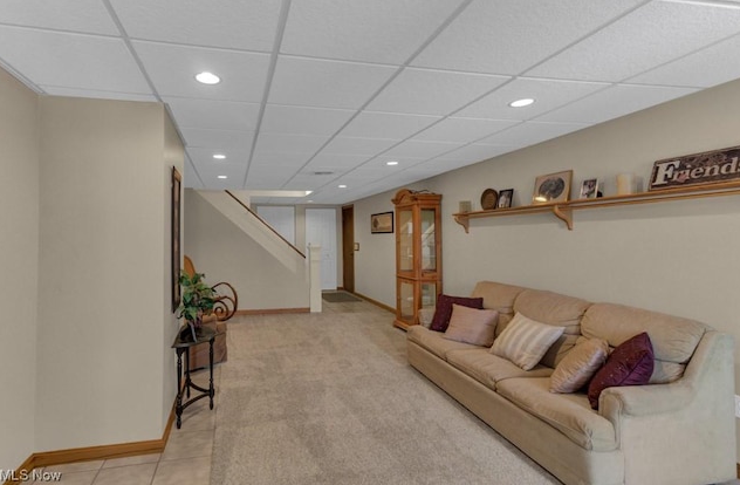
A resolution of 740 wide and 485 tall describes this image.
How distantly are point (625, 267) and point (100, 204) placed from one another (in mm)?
3614

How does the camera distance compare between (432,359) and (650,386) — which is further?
(432,359)

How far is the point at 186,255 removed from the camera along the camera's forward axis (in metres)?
6.88

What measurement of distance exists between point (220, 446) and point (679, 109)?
147 inches

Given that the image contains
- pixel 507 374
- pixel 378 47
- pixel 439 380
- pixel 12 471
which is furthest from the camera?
pixel 439 380

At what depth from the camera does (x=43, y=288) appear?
2.49 m

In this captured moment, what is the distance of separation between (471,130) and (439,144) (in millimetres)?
510

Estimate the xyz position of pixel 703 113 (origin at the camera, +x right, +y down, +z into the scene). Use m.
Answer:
(2.04, -0.79, 2.48)

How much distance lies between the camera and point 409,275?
5740 mm

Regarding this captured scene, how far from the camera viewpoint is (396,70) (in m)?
2.08

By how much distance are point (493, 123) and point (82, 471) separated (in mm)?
3526

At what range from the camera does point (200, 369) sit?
14.0 feet

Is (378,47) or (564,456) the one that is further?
(564,456)

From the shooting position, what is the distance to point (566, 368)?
2.58 meters

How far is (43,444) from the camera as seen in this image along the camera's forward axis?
248 cm

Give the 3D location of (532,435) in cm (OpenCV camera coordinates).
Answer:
(99, 118, 248)

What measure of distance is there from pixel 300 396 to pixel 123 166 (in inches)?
89.6

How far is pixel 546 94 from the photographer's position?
8.00ft

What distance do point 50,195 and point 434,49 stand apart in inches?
95.2

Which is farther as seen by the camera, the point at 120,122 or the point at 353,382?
the point at 353,382

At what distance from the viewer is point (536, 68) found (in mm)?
2073

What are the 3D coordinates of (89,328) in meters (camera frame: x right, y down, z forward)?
(-1.76, 0.54, 2.56)

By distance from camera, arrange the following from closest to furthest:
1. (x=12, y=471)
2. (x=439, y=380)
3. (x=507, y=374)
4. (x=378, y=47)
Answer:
(x=378, y=47) → (x=12, y=471) → (x=507, y=374) → (x=439, y=380)
